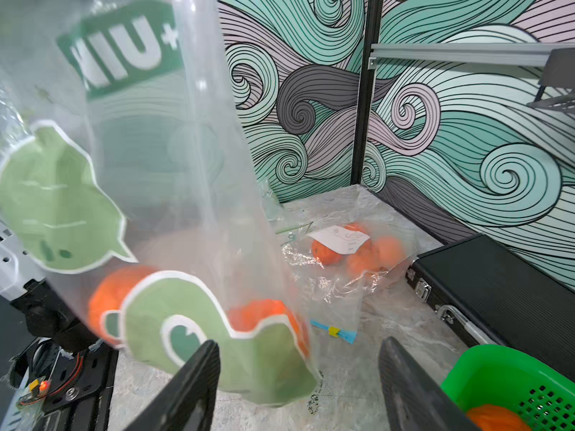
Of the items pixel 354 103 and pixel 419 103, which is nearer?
pixel 419 103

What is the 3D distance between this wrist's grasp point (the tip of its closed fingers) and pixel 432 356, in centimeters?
41.1

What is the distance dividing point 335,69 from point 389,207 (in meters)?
0.424

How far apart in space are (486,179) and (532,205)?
91 mm

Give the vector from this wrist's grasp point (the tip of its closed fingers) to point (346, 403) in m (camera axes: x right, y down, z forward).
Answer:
(0.082, 0.200, 0.250)

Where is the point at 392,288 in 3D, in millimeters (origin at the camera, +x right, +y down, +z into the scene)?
(221, 141, 502)

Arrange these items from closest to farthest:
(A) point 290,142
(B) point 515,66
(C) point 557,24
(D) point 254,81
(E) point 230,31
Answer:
(C) point 557,24 → (B) point 515,66 → (E) point 230,31 → (D) point 254,81 → (A) point 290,142

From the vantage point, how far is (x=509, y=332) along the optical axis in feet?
1.169

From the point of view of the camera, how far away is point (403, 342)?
1.343 ft

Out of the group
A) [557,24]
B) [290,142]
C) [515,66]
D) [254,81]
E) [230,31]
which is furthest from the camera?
[290,142]

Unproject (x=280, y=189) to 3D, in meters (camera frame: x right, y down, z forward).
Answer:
(-0.021, -0.085, 0.838)

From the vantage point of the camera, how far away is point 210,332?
0.146 metres

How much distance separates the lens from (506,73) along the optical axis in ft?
1.450

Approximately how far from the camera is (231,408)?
34.5 centimetres

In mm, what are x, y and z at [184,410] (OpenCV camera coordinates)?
(-29, 51, 70)

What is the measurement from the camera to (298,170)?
0.831m

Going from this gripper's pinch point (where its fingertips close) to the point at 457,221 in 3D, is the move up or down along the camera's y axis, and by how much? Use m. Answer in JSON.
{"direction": "up", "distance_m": 0.035}

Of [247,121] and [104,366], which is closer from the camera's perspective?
[104,366]

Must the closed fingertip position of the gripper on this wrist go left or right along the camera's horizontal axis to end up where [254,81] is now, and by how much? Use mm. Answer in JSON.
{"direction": "left", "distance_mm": 90}

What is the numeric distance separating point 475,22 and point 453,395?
615 millimetres

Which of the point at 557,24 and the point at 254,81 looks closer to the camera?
the point at 557,24

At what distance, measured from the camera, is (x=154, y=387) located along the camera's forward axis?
36.9 centimetres

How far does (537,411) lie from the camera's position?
0.283 meters

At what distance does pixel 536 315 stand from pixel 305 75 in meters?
0.702

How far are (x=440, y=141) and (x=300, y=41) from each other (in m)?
0.436

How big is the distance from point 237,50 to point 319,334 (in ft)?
2.050

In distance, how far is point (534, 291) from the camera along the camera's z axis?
41.6 centimetres
